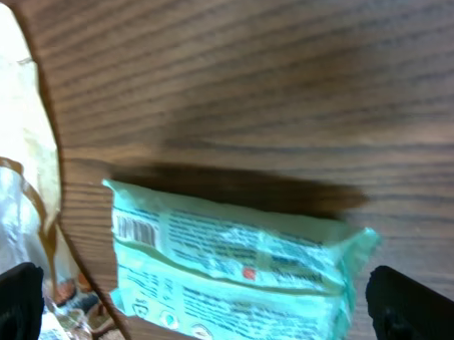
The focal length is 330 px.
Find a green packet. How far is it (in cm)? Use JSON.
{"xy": [237, 273], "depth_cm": 14.2}
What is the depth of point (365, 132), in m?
0.13
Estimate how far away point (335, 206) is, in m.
0.14
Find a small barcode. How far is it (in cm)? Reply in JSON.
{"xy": [136, 230], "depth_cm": 16.0}
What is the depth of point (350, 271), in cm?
12.9
